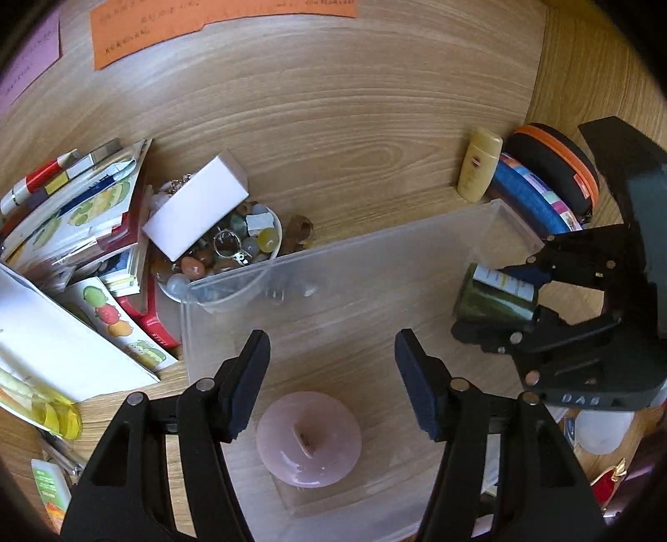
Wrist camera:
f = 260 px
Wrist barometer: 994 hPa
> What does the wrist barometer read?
The wrist barometer reads 994 hPa.
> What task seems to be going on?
putting items into a clear bin
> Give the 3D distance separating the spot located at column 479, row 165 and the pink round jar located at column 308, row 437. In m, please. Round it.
about 0.33 metres
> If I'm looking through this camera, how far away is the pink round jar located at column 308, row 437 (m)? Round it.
about 0.11 metres
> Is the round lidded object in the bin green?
No, the round lidded object in the bin is pink.
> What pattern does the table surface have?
wood grain
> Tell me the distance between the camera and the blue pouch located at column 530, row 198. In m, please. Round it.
about 0.23 metres
